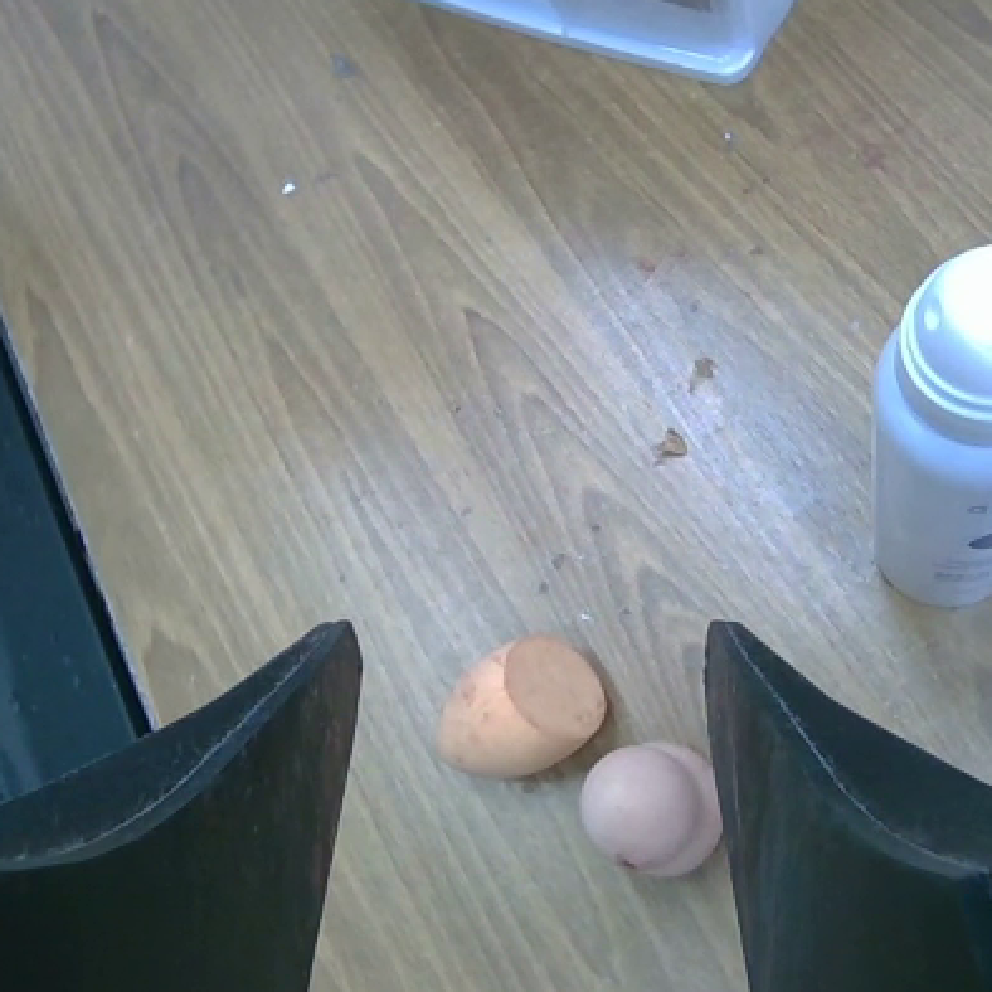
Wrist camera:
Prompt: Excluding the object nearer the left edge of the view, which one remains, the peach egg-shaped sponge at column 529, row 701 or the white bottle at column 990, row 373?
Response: the white bottle

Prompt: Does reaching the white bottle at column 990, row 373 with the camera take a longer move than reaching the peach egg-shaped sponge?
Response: no

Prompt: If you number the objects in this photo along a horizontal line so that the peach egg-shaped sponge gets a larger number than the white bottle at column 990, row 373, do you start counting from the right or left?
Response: right

